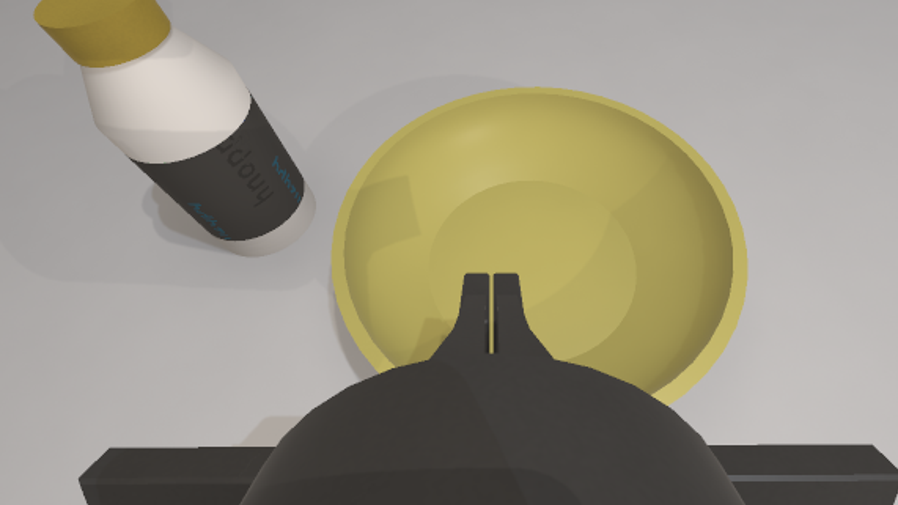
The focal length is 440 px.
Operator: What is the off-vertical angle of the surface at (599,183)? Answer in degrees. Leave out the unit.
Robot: 54
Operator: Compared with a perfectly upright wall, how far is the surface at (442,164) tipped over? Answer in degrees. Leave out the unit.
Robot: 45
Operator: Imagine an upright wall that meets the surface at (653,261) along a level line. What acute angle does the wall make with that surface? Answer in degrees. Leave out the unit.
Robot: 55
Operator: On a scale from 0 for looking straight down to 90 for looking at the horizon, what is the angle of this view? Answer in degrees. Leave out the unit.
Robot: 31
